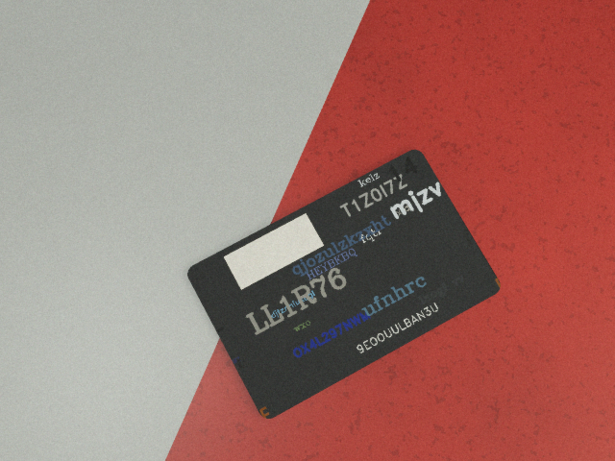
[request] What's the z-distance of the point at column 162, row 101 from the camera? Round it. Tell me briefly.
[reply] Somewhere near 30 centimeters.
[request] Depth reading at the card at column 342, row 282? Round it. Tell me briefly.
[reply] 29 centimeters from the camera.
[request] In this photo, does the point at column 273, row 437 lie less than 10 centimeters from the point the shot was taken from? Reply YES or NO.
[reply] NO
[request] What's the camera's distance to the point at column 41, row 212? Round it. Tell me briefly.
[reply] 29 centimeters.
[request] Along the viewing direction, how far away is the point at column 109, row 258? Round it. Tell me briefly.
[reply] The camera is 29 centimeters from the point at column 109, row 258.
[request] Need depth of the point at column 554, row 342 from the camera. Round it. Tell me briefly.
[reply] Roughly 29 centimeters from the viewpoint.
